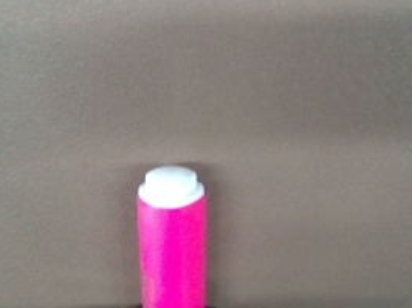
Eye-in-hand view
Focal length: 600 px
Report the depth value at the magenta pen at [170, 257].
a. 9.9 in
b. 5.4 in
b
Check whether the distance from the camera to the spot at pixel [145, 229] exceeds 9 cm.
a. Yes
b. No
a
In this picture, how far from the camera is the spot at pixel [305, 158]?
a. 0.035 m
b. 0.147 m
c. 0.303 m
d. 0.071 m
b
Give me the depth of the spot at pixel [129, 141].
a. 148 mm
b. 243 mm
a
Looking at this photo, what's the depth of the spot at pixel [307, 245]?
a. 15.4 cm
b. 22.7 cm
a
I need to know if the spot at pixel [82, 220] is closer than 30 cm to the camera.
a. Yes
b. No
a
